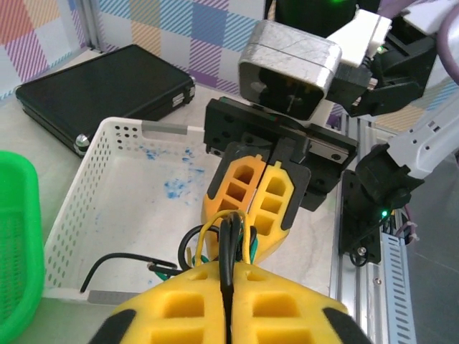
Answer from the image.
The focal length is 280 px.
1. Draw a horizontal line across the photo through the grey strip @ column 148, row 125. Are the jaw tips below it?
yes
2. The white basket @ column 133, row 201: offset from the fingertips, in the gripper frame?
157 millimeters left, 180 millimeters down, 341 millimeters forward
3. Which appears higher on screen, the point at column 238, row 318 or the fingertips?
the fingertips
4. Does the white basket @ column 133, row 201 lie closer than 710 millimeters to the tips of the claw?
yes
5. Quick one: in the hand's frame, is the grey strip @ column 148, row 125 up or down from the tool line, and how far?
68 millimeters down
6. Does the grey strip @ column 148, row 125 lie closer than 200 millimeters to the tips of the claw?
no
